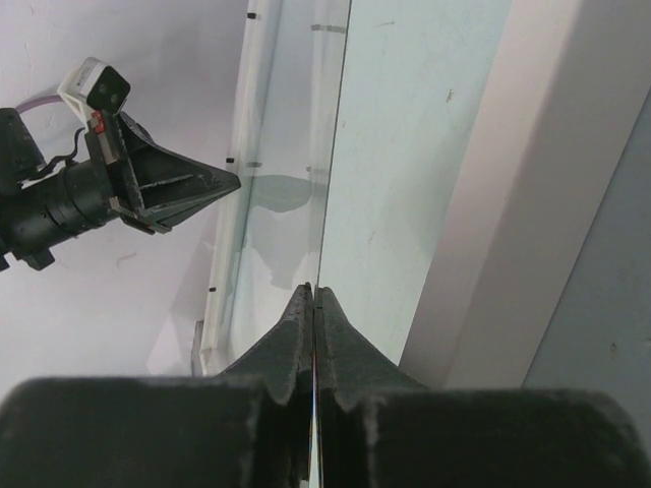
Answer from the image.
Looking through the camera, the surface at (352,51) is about 216 mm away.
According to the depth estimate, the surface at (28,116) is 463 mm from the camera.
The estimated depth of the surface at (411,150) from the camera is 161 mm.
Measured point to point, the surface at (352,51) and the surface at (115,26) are 336 mm apart.
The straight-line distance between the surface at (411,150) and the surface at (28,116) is 475 mm.
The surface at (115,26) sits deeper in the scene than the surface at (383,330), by 263 mm.
